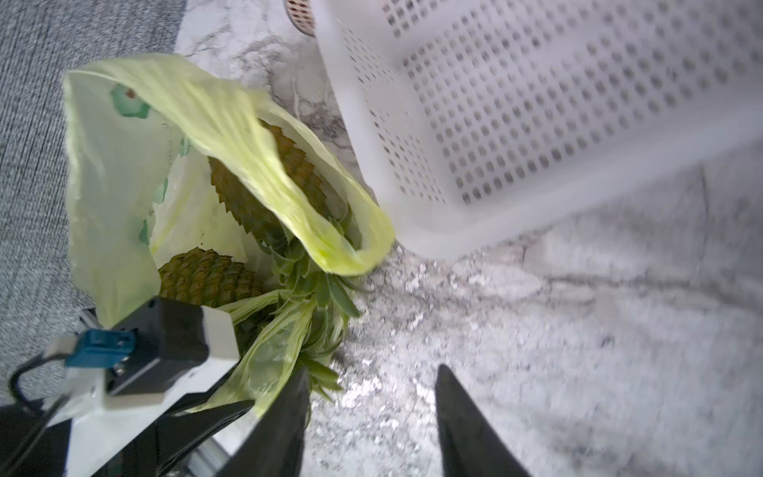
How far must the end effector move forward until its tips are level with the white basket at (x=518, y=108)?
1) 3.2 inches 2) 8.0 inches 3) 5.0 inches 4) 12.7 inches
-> 2
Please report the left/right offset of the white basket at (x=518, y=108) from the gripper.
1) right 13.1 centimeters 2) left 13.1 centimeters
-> 1
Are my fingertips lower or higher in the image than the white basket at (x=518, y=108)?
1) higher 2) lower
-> 2
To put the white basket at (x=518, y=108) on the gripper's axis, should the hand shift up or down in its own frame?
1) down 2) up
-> 2
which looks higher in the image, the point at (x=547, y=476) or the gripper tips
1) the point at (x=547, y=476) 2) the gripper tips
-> 2
